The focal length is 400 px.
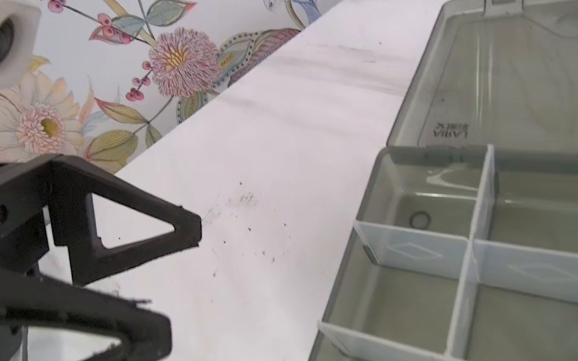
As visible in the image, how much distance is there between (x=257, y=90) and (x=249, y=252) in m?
0.21

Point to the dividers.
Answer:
(457, 308)

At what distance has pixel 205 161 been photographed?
45.5 centimetres

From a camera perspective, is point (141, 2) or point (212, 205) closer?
point (212, 205)

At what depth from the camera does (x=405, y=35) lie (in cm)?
43.0

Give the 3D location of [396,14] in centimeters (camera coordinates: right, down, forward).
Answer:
(12.0, -16.8, 45.6)

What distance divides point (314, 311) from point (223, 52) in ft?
1.25

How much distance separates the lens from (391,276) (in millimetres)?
279

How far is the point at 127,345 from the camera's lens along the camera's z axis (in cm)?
13.3

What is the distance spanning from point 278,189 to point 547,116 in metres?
0.23

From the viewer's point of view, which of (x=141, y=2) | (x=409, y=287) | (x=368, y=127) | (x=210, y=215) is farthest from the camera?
(x=141, y=2)

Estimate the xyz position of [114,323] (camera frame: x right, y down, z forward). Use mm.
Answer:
(-55, 43, 129)

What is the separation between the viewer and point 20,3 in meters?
0.16

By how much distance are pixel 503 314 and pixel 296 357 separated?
14.1 centimetres

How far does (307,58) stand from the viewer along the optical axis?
481 millimetres

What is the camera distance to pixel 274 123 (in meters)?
0.44

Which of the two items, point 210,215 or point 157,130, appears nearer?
point 210,215

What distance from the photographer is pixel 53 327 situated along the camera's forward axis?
124 millimetres
